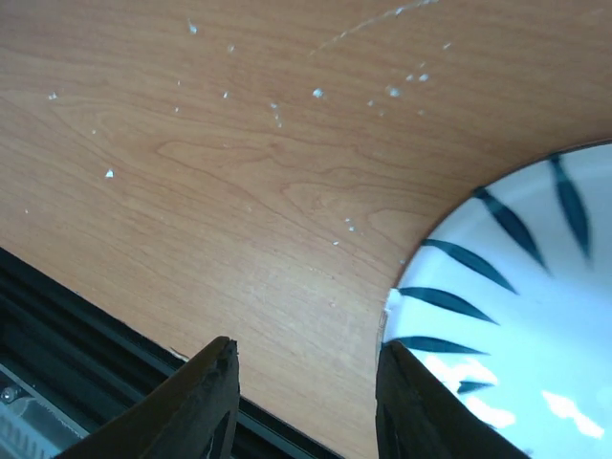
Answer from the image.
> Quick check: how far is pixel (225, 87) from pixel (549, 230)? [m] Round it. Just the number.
0.19
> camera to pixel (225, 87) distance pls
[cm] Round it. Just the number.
22
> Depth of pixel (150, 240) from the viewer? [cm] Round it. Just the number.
25
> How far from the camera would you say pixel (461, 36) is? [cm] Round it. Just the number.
18
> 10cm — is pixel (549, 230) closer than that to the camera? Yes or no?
no
